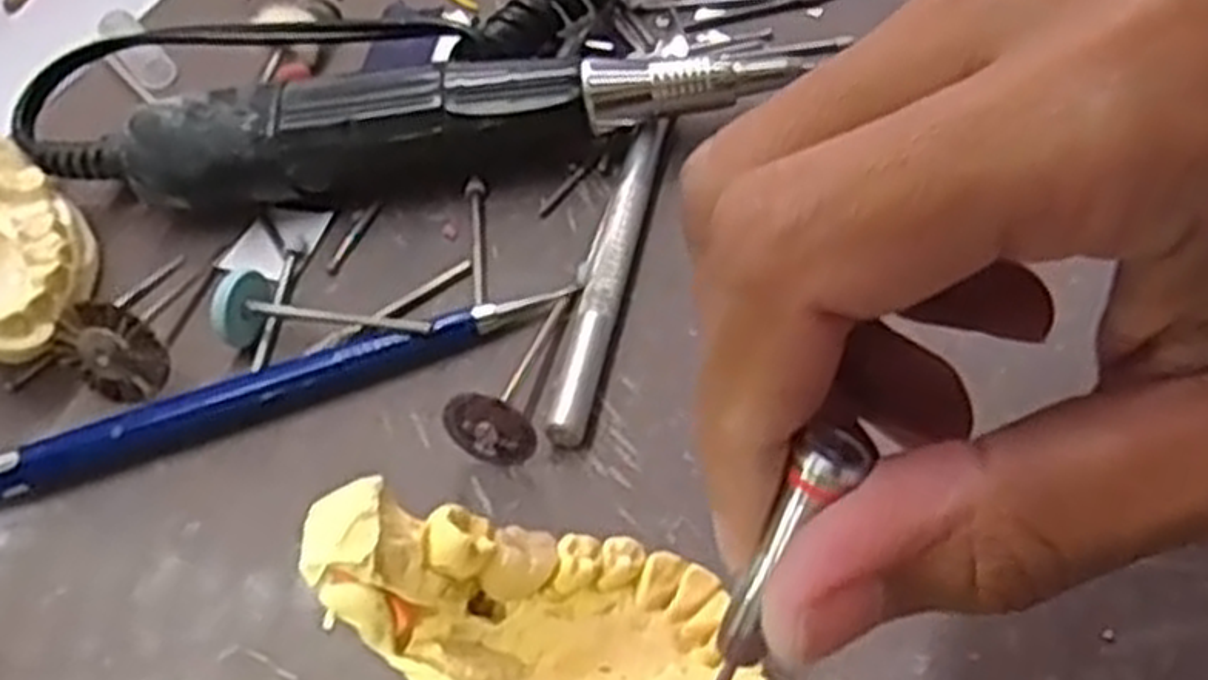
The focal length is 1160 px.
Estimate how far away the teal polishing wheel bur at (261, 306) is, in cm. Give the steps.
Opposite edges: (222, 342), (433, 321)
Physical size ≈ 4.5 cm
Apparent size = √((433 - 222)² + (342 - 321)²) = 212 px
Depth = focal length · physical size / apparent size = 1160 · 4.5 / 212 = 24.6 cm
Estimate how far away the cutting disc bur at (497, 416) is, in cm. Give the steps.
Opposite edges: (441, 421), (575, 297)
Physical size ≈ 3.7 cm
Apparent size = √((575 - 441)² + (421 - 297)²) = 183 px
Depth = focal length · physical size / apparent size = 1160 · 3.7 / 183 = 23.5 cm
